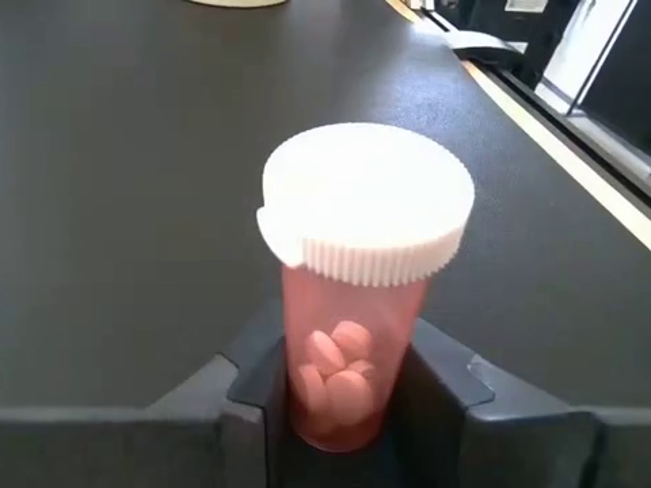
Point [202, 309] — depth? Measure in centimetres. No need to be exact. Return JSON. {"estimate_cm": 10}
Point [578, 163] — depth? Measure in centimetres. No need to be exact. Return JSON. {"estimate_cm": 18}
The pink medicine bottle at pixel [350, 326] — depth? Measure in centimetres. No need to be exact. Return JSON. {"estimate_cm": 6}
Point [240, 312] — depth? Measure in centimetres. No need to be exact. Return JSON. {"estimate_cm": 11}
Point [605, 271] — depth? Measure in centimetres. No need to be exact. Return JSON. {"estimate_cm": 14}
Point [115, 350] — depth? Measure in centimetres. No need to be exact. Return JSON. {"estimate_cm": 9}
